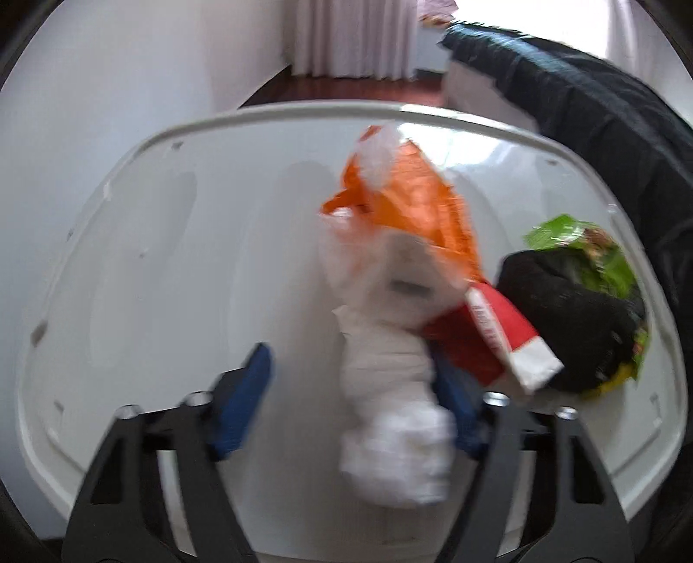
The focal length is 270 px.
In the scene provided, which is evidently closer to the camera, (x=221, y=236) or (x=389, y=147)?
(x=389, y=147)

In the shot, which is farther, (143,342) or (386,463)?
(143,342)

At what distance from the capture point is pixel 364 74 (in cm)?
138.7

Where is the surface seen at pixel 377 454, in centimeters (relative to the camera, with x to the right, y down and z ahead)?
(0.8, 5.2, 6.8)

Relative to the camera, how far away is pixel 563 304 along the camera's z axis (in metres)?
0.09

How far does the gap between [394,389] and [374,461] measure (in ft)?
0.08

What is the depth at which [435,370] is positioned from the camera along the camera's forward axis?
87 mm

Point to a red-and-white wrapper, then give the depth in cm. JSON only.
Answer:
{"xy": [498, 338], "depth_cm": 8.5}

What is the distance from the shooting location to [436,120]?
9.96 inches

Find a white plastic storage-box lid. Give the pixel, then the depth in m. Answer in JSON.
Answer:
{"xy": [182, 269], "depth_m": 0.141}

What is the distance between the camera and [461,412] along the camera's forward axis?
70mm

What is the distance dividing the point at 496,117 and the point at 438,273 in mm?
858

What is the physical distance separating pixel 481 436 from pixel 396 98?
159.9 centimetres

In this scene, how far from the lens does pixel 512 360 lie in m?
0.08

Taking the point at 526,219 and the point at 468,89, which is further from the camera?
the point at 468,89

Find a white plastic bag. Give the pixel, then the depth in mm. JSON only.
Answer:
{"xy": [390, 277], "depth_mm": 81}

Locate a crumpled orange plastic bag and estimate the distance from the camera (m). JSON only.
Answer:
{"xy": [416, 204], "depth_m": 0.081}

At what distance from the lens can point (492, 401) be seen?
6.9 centimetres

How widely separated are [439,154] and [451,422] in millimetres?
220

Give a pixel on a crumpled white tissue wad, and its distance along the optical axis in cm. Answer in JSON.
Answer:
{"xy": [394, 416], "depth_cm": 7.4}

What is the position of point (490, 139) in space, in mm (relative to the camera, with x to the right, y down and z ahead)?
(162, -163, 243)

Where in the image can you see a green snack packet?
(589,243)

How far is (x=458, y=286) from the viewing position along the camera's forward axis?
79 mm
